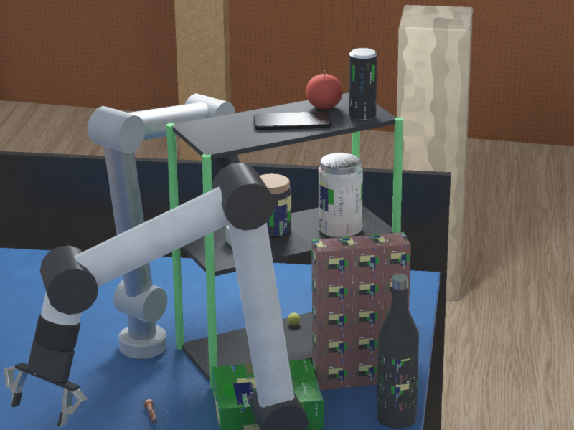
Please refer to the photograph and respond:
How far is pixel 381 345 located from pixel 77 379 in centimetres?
64.3

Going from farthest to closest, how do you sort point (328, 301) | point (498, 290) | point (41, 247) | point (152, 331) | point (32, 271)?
1. point (498, 290)
2. point (41, 247)
3. point (32, 271)
4. point (152, 331)
5. point (328, 301)

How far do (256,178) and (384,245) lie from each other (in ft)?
1.493

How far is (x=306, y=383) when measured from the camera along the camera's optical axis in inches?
117.21

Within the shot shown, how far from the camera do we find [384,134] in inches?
236.91

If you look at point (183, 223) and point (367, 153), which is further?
point (367, 153)

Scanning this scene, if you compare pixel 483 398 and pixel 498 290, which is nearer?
pixel 483 398

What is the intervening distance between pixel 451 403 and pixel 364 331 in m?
1.256

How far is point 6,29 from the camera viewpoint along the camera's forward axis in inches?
246.19

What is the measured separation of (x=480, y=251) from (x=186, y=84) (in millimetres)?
1159

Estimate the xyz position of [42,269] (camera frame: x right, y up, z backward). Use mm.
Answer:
(-414, -93, -2645)

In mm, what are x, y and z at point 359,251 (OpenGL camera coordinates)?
(138, -69, -2966)

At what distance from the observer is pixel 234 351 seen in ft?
10.506

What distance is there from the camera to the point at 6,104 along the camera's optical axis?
6.353 m

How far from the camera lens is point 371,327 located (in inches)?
119.69

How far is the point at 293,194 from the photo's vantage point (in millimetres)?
3708

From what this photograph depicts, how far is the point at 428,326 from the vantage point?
3313 mm
